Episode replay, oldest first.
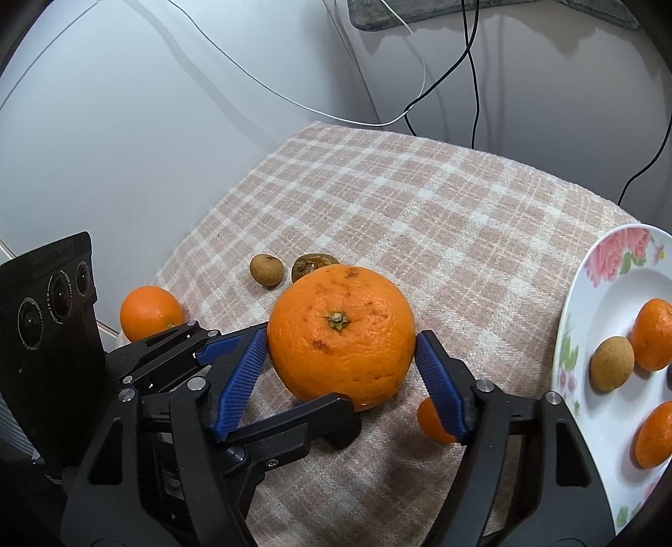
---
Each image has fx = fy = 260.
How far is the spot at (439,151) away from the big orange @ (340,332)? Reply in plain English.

roughly 20.3cm

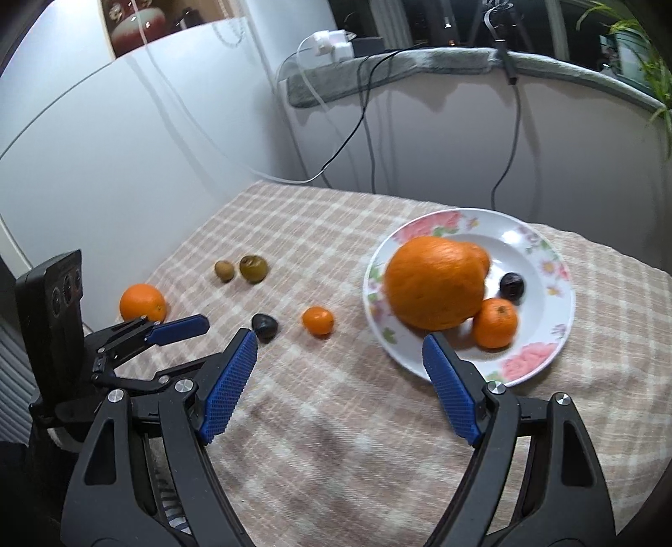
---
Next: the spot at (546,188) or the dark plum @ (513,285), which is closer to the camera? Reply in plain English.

It looks like the dark plum @ (513,285) is nearer.

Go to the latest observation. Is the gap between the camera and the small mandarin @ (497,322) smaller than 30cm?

yes

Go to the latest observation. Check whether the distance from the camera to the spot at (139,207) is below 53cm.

yes

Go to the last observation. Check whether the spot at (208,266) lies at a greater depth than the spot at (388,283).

yes

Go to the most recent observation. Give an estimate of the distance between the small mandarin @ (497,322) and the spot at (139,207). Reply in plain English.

roughly 52.7cm

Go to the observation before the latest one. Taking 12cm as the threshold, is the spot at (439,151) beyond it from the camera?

yes

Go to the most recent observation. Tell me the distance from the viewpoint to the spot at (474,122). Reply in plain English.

Somewhere near 32.6cm.

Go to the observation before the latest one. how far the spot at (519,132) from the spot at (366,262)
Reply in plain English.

Roughly 32.4cm in a straight line.

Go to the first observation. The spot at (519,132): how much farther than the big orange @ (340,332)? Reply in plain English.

The spot at (519,132) is 17.3cm farther back.

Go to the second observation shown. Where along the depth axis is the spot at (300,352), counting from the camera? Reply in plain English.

21.6cm.

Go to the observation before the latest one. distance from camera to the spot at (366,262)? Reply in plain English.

Depth: 18.3cm.

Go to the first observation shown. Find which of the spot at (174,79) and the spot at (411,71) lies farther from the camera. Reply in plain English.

The spot at (411,71) is further away.

